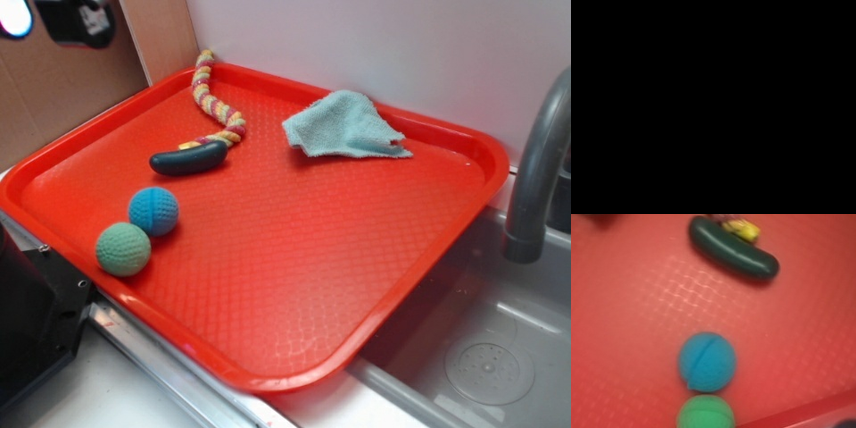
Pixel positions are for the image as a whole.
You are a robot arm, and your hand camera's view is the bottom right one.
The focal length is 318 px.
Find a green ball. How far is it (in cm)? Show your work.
Location: (704, 424)
Edge pixels: (677, 425), (735, 425)
Apparent size = 735 - 677 = 58 px
True size: about 3.8 cm
Distance = focal length * true size / apparent size = 318 * 3.8 / 58 = 20.8 cm
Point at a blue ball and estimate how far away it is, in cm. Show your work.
Location: (706, 361)
Edge pixels: (707, 332), (707, 392)
Apparent size = 392 - 332 = 60 px
True size: about 4.0 cm
Distance = focal length * true size / apparent size = 318 * 4.0 / 60 = 21.2 cm
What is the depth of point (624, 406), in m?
0.24
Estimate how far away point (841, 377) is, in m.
0.24
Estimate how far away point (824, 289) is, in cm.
24.3
